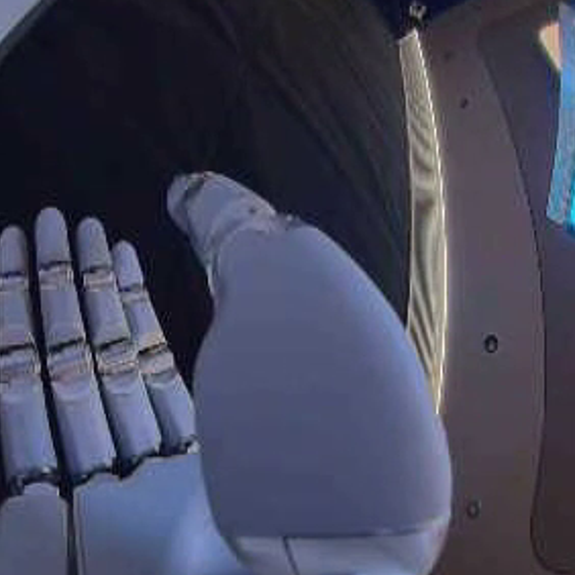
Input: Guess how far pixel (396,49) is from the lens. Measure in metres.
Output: As far as I can tell, pixel (396,49) is 2.03 m from the camera.
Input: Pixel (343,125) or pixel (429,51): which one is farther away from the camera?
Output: Depth comparison of pixel (343,125) and pixel (429,51): the farther is pixel (429,51).
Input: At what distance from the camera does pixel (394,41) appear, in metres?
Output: From the lens, pixel (394,41) is about 2.03 m away.
